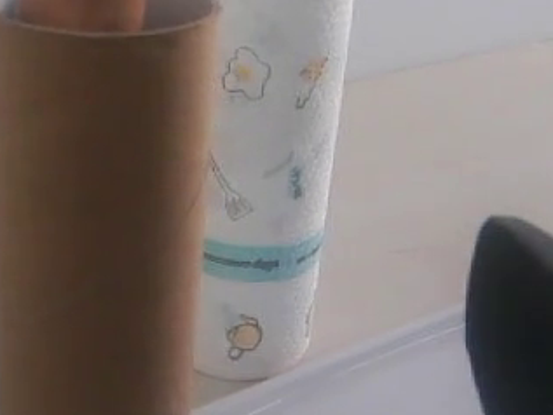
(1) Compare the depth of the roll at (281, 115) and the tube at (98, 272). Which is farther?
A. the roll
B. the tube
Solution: A
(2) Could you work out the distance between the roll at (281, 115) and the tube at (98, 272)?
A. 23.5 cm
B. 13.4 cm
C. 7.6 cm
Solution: A
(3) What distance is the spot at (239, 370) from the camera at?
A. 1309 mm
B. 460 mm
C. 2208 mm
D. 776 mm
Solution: B
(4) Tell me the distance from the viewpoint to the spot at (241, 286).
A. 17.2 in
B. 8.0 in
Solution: A
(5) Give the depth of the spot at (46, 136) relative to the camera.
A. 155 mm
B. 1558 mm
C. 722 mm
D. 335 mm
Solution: A
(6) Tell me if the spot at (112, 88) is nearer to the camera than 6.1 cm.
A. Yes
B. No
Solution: B
